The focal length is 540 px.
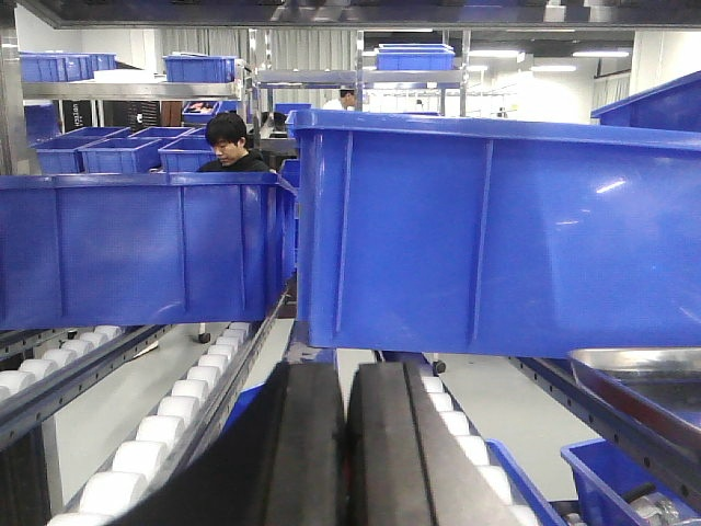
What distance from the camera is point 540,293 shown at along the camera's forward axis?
1.364ft

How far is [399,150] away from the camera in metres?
0.387

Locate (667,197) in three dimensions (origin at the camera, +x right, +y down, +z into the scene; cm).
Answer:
(24.9, -3.3, 41.3)

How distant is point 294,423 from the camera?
8.5 centimetres

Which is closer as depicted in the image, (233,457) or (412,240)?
(233,457)

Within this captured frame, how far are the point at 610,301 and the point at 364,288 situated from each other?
0.192m

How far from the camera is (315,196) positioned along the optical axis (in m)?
0.386

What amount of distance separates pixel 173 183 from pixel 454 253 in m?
0.334

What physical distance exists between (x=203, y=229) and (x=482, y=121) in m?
0.357

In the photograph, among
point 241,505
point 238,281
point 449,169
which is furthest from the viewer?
point 238,281

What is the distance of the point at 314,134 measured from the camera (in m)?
0.378

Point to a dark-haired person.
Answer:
(229,144)

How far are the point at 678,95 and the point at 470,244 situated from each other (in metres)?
0.475

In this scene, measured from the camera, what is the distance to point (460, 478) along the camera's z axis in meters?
0.073

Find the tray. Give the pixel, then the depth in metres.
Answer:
(645, 367), 0.393 metres

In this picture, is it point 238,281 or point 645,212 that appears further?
point 238,281

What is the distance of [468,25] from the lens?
2.934 feet

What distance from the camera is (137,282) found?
2.017 ft

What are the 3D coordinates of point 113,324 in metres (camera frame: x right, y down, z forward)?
(-0.248, 0.093, 0.610)
